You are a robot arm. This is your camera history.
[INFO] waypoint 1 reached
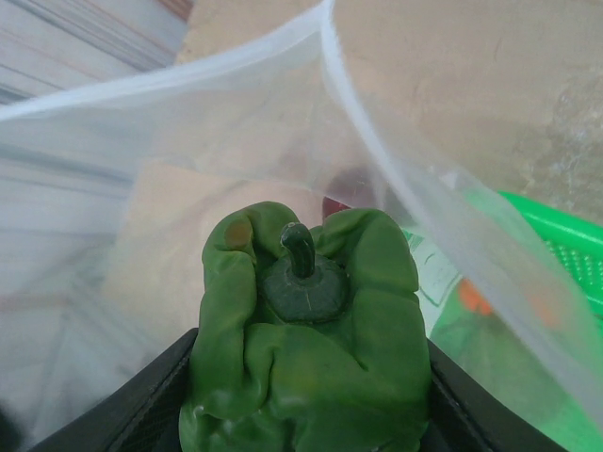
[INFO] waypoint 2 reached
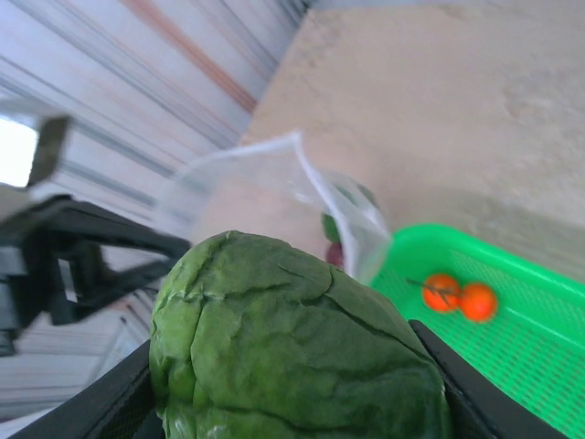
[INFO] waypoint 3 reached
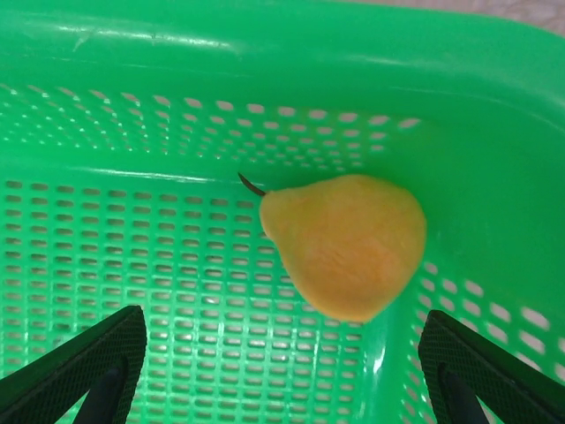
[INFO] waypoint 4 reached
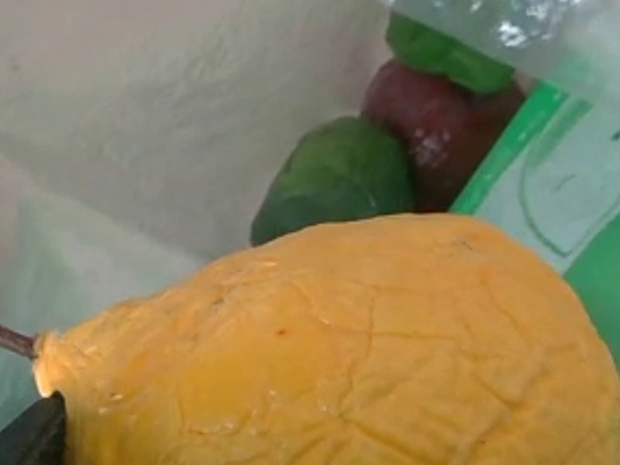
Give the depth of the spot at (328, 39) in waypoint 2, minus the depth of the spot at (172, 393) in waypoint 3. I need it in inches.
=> 21.2 inches
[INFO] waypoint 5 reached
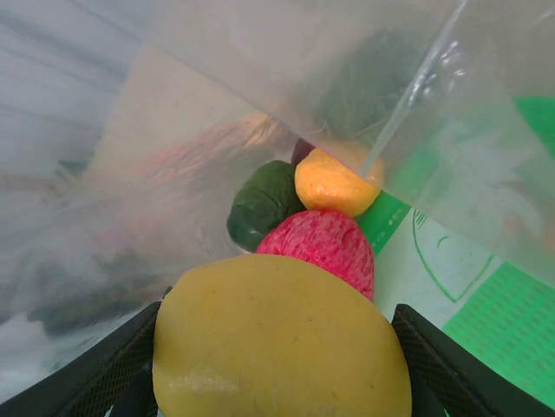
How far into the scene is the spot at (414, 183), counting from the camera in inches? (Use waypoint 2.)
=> about 20.2 inches
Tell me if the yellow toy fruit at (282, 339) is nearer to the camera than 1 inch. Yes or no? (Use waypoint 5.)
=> no
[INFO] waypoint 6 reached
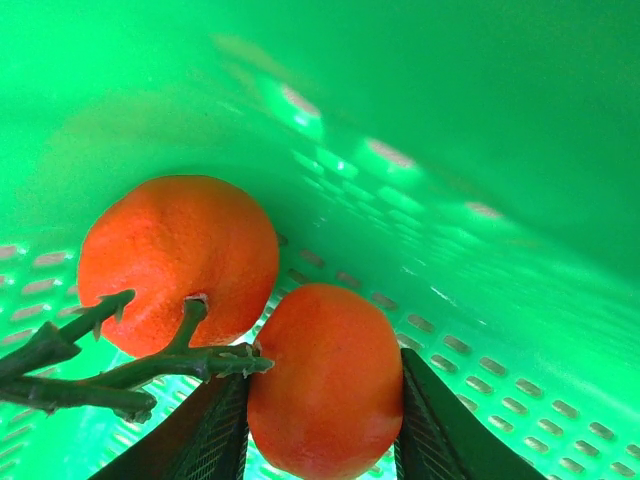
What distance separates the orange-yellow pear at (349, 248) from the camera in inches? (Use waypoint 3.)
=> about 4.4 inches
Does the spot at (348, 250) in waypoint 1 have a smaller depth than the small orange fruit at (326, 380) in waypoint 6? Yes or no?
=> no
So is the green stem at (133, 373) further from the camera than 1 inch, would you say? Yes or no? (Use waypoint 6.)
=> yes
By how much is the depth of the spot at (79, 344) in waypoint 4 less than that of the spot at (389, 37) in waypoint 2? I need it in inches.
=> 21.2 inches
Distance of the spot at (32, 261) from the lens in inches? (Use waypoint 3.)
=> about 6.4 inches
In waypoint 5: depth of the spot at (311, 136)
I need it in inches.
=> about 14.1 inches
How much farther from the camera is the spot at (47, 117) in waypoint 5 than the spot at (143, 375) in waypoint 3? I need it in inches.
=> 13.7 inches
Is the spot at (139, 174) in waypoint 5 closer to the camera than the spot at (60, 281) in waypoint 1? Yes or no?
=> yes
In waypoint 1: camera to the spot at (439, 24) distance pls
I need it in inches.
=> about 14.4 inches
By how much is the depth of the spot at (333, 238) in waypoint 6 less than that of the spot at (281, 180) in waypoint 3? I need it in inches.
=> 1.4 inches
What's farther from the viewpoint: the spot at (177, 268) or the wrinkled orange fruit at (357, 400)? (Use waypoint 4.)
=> the spot at (177, 268)
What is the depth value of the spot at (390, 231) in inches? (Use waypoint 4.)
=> about 3.8 inches
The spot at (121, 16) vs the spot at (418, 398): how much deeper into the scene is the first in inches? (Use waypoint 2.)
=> about 20.3 inches
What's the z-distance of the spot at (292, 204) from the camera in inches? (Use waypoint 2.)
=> about 24.6 inches
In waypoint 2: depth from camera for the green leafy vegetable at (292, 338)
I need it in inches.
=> about 3.1 inches
